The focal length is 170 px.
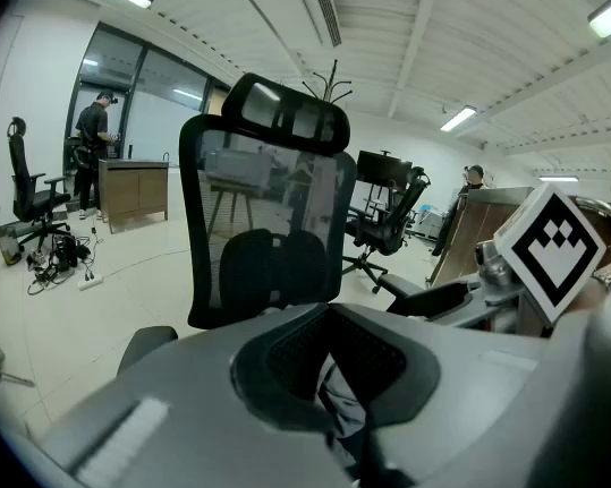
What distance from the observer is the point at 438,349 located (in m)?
0.050

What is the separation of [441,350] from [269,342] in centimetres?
6.8

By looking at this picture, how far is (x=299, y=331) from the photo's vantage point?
83mm

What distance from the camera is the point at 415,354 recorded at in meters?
0.051

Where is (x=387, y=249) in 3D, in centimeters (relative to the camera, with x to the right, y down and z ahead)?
(81.9, 7.0, 161.8)

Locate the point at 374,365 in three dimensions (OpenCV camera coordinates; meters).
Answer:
(0.031, 0.059, 0.071)

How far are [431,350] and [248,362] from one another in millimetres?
68

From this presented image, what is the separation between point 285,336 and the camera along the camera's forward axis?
0.074 m

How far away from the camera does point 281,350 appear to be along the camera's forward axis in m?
0.073

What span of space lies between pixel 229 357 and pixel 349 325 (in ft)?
0.196

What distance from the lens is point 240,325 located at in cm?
8.1

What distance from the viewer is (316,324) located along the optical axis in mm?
95

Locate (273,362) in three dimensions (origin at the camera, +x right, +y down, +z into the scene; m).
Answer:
(-0.014, 0.051, 0.068)

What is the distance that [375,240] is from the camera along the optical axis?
64.63 inches

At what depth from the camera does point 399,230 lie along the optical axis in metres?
1.642
